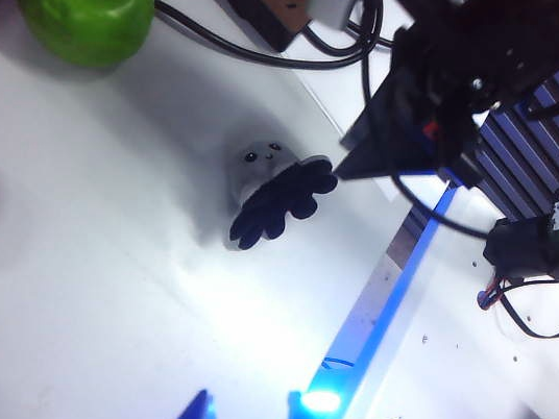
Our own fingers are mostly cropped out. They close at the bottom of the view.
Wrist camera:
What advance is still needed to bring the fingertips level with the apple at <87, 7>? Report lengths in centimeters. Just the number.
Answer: 23.5
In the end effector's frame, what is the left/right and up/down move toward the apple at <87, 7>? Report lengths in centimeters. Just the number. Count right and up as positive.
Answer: [-11.5, 4.8]
